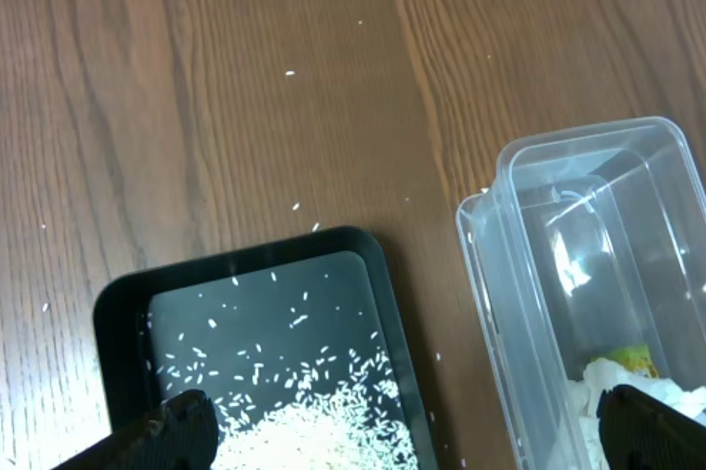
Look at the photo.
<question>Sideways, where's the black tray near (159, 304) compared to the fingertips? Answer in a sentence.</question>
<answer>To be in line with the black tray near (159, 304), the fingertips should slide 17.2 cm left.</answer>
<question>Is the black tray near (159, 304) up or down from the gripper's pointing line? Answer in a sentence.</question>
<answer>In the tool frame, the vertical direction toward the black tray near (159, 304) is down.</answer>
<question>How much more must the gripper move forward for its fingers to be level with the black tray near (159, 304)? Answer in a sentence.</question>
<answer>The remaining forward travel before the fingers are even with the black tray near (159, 304) is 20.3 cm.</answer>
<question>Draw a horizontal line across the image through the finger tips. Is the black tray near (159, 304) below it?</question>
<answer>No.</answer>
